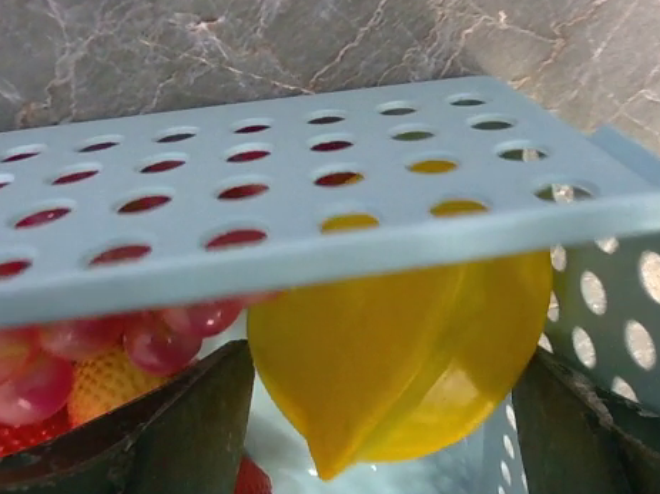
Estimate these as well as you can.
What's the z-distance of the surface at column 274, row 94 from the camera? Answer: The camera sees the surface at column 274, row 94 at a depth of 0.133 m.
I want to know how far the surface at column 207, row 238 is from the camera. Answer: The surface at column 207, row 238 is at a depth of 0.074 m.
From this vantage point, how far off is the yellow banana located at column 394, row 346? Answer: The range from the camera to the yellow banana located at column 394, row 346 is 0.102 m.
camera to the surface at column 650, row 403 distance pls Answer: Judging by eye, the surface at column 650, row 403 is 0.092 m from the camera.
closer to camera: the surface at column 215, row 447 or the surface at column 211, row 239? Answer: From the camera's viewpoint, the closer of the surface at column 215, row 447 and the surface at column 211, row 239 is the surface at column 211, row 239.
